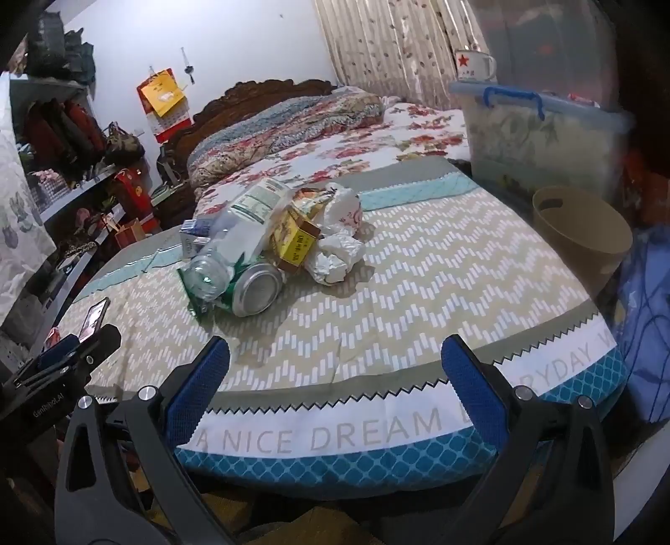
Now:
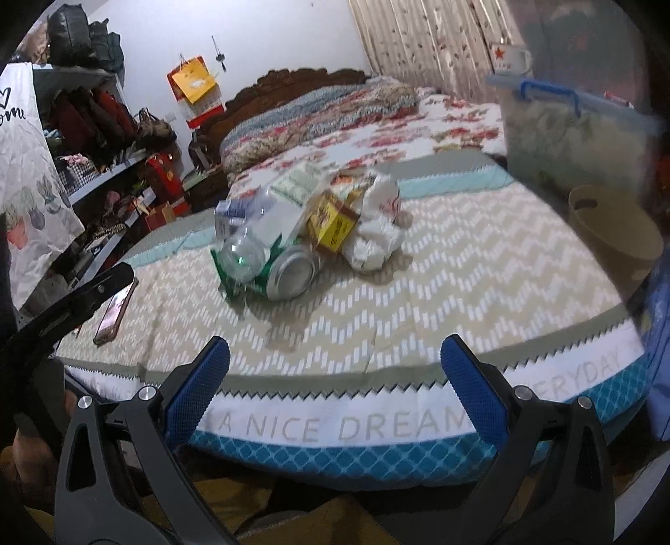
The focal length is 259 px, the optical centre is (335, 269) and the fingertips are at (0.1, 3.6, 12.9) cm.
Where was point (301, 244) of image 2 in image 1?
[265, 260]
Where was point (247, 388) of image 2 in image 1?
[220, 405]
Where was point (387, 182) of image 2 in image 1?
[347, 195]
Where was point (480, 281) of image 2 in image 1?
[442, 288]
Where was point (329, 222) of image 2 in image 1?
[290, 238]
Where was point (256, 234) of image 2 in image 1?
[220, 252]
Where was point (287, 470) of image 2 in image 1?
[265, 481]
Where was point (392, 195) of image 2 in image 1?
[353, 208]
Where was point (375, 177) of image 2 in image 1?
[336, 191]
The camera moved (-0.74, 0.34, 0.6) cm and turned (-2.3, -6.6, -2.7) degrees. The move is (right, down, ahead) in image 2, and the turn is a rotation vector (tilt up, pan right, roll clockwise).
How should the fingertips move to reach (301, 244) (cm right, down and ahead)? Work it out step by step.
Same point in image 1: (265, 260)
Lens distortion: small
With the camera's turn undone = (265, 260) rotated by (2.3, 6.6, 2.7) degrees = (297, 247)
Parallax in x = 297 - 301 = -4 px, too small to triangulate
Estimated depth ≈ 25.9 cm
Right of the camera = (x - centre x) * depth / focal length = (301 - 335) * 25.9 / 259 = -3.4 cm
Down from the camera = (y - centre y) * depth / focal length = (244 - 269) * 25.9 / 259 = -2.5 cm
From the fingertips = (right, down, depth) - fingertips = (-3.4, -2.5, 25.9) - (0.1, 3.6, 12.9) = (-3.5, -6.1, 13.0) cm
Would closing now pinch that exact spot? no
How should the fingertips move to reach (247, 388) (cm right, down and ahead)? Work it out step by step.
Same point in image 1: (220, 405)
Lens distortion: too large to triangulate
Estimated depth ≈ 20.5 cm
Right of the camera ≈ -7.8 cm
Down from the camera ≈ 10.6 cm
From the fingertips = (right, down, depth) - fingertips = (-7.8, 10.6, 20.5) - (0.1, 3.6, 12.9) = (-7.9, 7.0, 7.6) cm
Would closing now pinch that exact spot? no
